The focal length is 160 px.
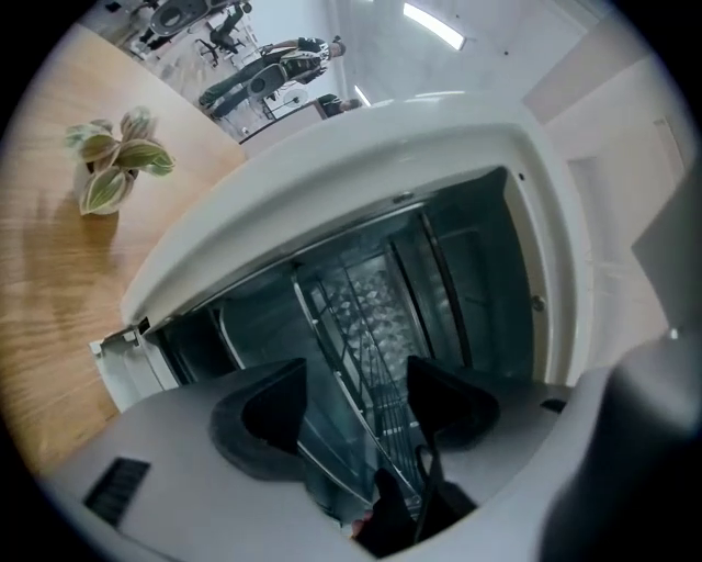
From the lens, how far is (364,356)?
0.303 m

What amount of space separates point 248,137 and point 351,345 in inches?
24.73

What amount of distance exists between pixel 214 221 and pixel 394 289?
276 mm

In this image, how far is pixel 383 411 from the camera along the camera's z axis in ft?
0.922

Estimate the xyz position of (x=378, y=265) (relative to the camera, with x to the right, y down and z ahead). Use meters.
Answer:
(0.043, -0.023, 0.285)

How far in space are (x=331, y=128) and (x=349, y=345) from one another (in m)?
0.315

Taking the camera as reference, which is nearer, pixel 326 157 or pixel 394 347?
pixel 326 157

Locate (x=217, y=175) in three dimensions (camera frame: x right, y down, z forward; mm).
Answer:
(-255, -192, 225)

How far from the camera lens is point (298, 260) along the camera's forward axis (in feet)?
0.304

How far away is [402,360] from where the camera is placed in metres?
0.300

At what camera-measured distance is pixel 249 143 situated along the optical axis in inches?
13.82

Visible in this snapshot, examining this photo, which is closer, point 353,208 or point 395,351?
point 353,208

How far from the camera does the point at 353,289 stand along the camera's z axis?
0.292 meters

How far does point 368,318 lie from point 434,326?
11.7 centimetres

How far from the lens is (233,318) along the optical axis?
0.291ft

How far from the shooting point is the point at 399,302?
11.40 inches

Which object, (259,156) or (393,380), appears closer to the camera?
(259,156)
